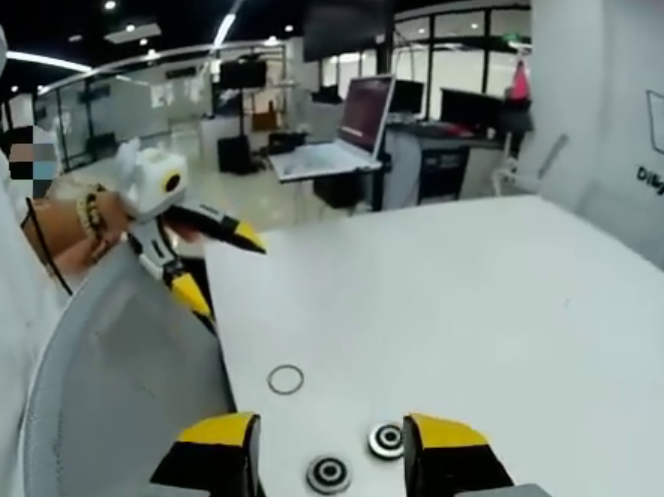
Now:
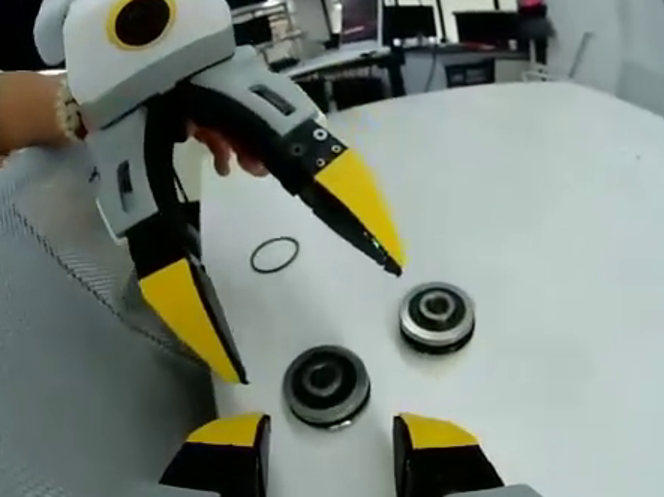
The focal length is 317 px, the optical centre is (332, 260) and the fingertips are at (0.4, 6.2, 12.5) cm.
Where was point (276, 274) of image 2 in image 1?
[289, 397]
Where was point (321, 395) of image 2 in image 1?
[329, 479]
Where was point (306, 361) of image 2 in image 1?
[321, 461]
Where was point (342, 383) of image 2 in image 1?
[341, 474]
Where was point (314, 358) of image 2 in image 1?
[325, 460]
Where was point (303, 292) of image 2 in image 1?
[311, 412]
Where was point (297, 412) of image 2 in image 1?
[314, 486]
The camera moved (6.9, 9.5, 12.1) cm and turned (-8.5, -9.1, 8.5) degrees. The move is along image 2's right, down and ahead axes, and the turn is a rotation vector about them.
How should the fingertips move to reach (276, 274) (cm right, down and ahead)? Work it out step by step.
Same point in image 1: (289, 397)
Lens distortion: small
Corrected for the turn = (289, 397) rotated by (8.5, 9.1, -8.5) degrees = (357, 345)
Shift in x = 357 - 276 = 81 px
Pixels from centre = 357 - 332 = 25 px
Depth = (focal length * move right - pixels from centre * move ahead) / shift = (317 * 6.9 - 25 * 12.1) / 81 = (2187.3 - 302.5) / 81 = 1884.8 / 81 = 23.3 cm
Right of the camera = (x - centre x) * depth / focal length = (276 - 332) * 23.3 / 317 = -4.1 cm
Down from the camera = (y - centre y) * depth / focal length = (274 - 260) * 23.3 / 317 = 1.0 cm
Offset = (right, down, depth) - fingertips = (-4.1, 1.0, 23.3) - (0.4, 6.2, 12.5) = (-4.5, -5.2, 10.8) cm
Is that point where the fingertips would close? no
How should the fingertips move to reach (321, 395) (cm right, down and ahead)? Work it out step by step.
Same point in image 1: (329, 479)
Lens distortion: too large to triangulate
Depth by eye: about 13.4 cm
Right of the camera: about -0.5 cm
Down from the camera: about 6.1 cm
Offset = (right, down, depth) - fingertips = (-0.5, 6.1, 13.4) - (0.4, 6.2, 12.5) = (-0.9, -0.1, 0.9) cm
Is that point where the fingertips would close? maybe
